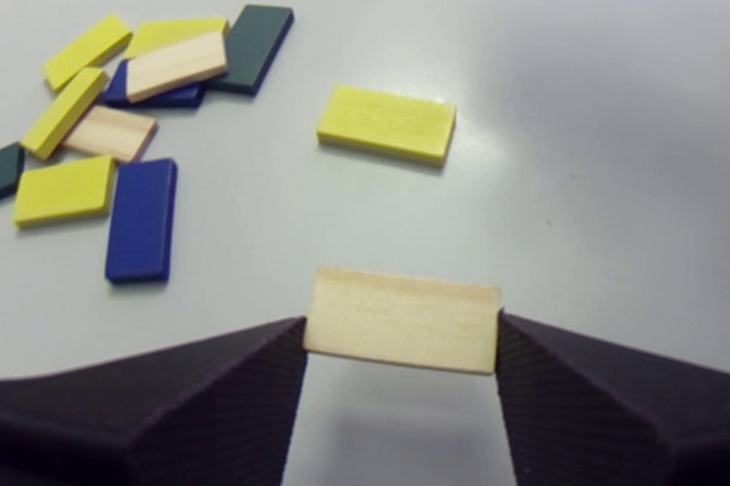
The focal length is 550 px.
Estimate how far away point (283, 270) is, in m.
0.157
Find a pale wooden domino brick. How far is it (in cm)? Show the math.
Pixel: (401, 319)
Edges: (398, 364), (408, 277)
Span in pixels = sqrt((408 - 398)^2 + (364 - 277)^2) = 88 px
True span: about 2.4 cm
Depth = focal length * true span / span in pixels = 550 * 2.4 / 88 = 15.0 cm
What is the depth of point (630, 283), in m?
0.150
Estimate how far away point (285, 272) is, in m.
0.157
